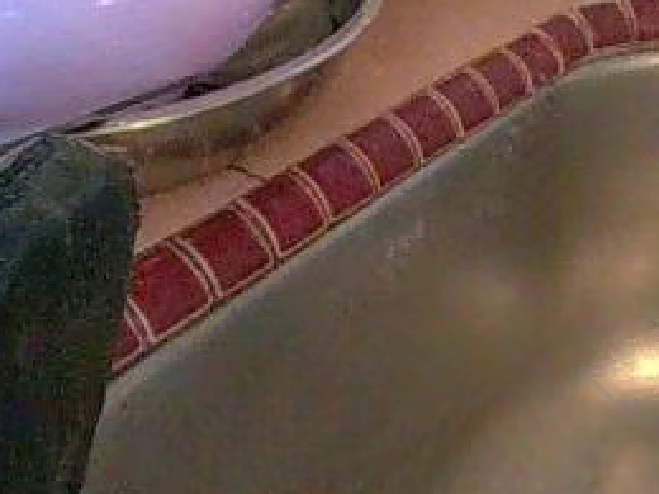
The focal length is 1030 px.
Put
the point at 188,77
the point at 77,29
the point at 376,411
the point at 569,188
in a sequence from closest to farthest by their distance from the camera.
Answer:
1. the point at 77,29
2. the point at 188,77
3. the point at 376,411
4. the point at 569,188

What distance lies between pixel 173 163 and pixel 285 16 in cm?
6.3

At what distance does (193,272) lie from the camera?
0.759 feet

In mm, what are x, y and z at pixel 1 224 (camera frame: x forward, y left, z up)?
(76, 24, 2)

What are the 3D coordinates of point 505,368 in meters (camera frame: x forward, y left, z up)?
(0.345, -0.059, -0.040)

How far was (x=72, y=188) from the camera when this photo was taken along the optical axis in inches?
3.30

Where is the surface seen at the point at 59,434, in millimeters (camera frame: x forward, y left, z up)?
(83, 21, -14)

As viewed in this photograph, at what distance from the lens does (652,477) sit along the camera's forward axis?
1.186 feet

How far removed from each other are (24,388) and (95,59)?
170 millimetres

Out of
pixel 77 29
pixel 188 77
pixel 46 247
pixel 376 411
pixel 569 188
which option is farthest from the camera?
pixel 569 188

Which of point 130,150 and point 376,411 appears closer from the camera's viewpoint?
point 130,150

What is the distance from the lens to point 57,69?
0.761ft

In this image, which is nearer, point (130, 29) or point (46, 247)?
point (46, 247)

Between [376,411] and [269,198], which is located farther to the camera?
[376,411]

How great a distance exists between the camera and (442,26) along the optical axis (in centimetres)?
32.4

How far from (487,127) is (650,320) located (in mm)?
114

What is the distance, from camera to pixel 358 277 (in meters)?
0.27

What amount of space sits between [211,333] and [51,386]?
0.498 ft

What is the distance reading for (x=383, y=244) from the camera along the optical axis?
273mm

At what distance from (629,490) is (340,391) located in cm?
13.7

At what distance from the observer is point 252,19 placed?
256 mm

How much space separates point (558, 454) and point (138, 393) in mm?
189

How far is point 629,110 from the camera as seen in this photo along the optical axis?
1.085 ft
